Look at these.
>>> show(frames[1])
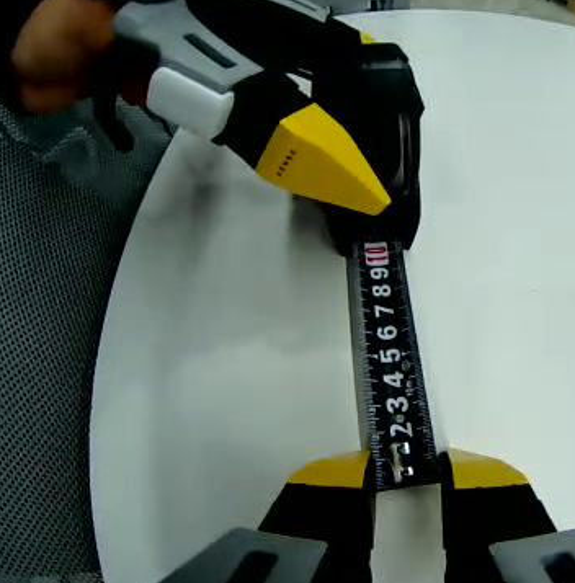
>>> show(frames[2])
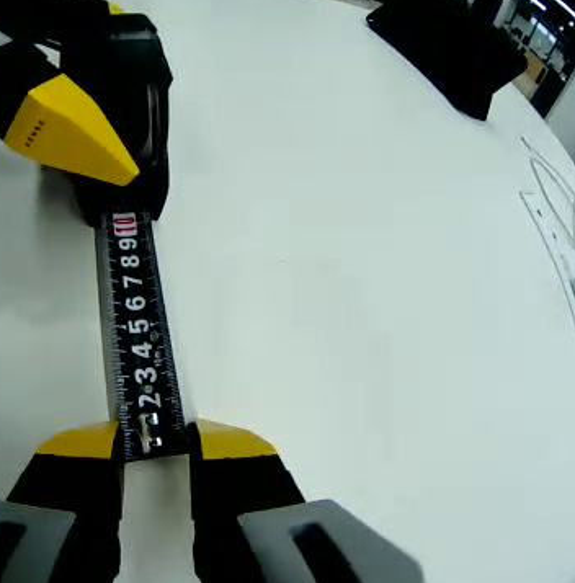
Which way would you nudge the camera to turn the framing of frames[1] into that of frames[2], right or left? right
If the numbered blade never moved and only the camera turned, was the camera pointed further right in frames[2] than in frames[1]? yes
